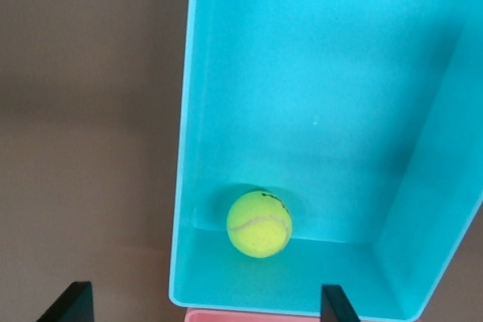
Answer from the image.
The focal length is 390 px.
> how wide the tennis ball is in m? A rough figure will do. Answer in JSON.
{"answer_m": 0.06}
